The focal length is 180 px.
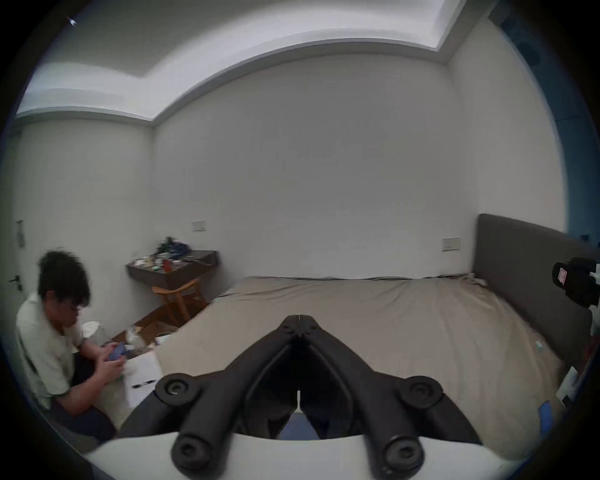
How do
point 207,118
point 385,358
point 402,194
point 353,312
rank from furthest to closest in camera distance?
point 207,118
point 402,194
point 353,312
point 385,358

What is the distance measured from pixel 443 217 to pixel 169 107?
279.2cm

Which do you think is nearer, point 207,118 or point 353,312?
point 353,312

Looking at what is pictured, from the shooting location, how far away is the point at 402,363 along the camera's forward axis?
51.2 centimetres

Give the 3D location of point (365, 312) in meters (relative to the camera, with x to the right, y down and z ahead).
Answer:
(0.363, 0.399, 0.903)

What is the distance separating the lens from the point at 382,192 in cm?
111.6

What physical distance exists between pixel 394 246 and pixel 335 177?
0.65 meters

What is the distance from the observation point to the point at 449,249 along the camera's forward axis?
41.76 inches

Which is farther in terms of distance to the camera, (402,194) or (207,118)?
(207,118)

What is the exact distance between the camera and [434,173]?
3.224ft

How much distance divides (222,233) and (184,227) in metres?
0.53

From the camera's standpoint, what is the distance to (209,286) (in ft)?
5.58

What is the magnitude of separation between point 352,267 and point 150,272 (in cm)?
159.6

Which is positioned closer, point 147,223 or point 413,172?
point 413,172

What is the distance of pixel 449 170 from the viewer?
937 mm

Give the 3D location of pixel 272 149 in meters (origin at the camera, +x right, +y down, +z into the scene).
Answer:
(-0.205, -0.687, 1.218)

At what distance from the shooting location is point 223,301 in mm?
1117

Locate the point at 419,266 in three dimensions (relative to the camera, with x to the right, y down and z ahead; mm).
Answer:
(914, 194, 1156)

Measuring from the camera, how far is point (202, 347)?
675 millimetres

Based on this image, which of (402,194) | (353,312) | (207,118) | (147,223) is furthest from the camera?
(147,223)

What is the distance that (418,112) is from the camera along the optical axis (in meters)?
0.89

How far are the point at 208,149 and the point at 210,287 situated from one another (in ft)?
4.54

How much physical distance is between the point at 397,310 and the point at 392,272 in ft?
1.38
